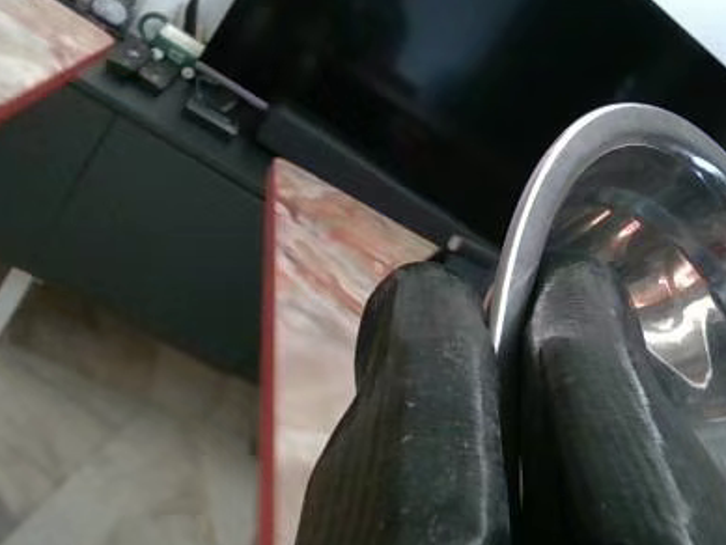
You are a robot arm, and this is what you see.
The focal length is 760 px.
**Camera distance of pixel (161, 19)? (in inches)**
57.3 inches

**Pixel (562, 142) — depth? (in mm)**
111 millimeters

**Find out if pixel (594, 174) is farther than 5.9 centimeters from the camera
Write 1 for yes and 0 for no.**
1

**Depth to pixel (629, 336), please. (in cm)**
7.7 centimeters

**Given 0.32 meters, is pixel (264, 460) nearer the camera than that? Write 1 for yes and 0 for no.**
0

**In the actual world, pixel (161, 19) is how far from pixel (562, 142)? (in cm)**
148.1 centimeters

